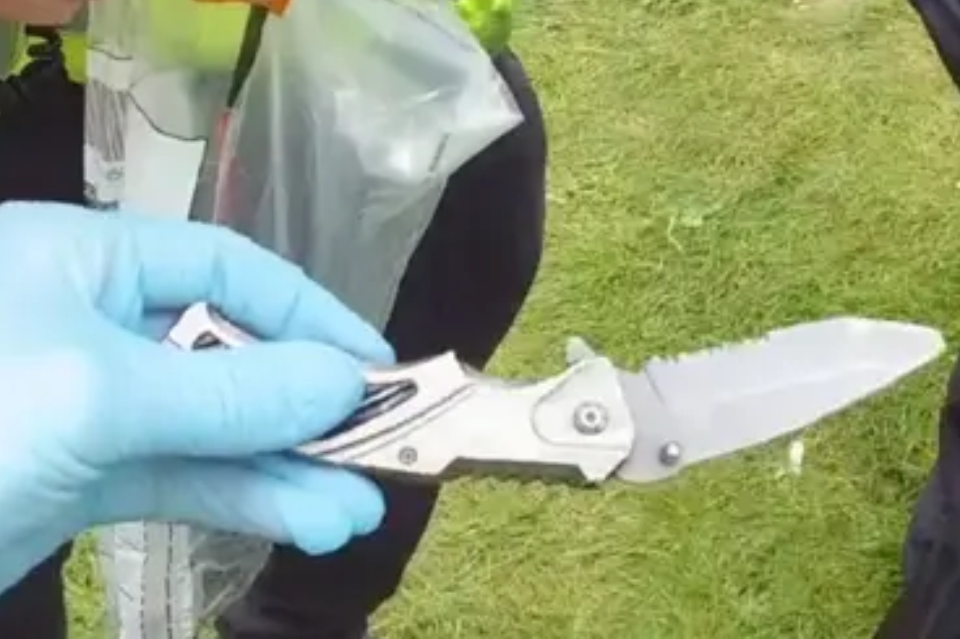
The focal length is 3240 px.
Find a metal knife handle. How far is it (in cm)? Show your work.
Position in the image: (465, 416)
Edge pixels: (168, 337), (632, 447)
Size in pixels = √((632 − 168)² + (447 − 337)²) = 477 px
Physical size ≈ 12.0 cm
Distance = focal length × physical size ÷ size in pixels = 3240 × 12.0 ÷ 477 = 81.5 cm
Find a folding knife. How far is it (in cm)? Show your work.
Position in the image: (606, 402)
Edge pixels: (168, 340), (940, 350)
Size in pixels = √((940 − 168)² + (350 − 340)²) = 772 px
Physical size ≈ 19.4 cm
Distance = focal length × physical size ÷ size in pixels = 3240 × 19.4 ÷ 772 = 81.4 cm
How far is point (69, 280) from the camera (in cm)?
84.7
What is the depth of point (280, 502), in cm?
83.8
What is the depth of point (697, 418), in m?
0.81
